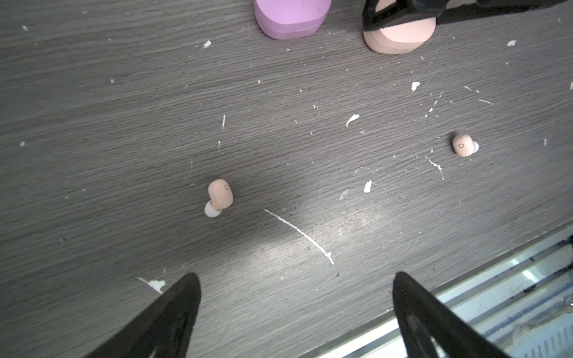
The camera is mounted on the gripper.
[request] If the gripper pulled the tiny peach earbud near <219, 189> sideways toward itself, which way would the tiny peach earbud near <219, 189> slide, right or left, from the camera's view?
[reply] right
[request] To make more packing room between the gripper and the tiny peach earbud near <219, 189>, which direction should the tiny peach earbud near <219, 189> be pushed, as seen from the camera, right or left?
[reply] left
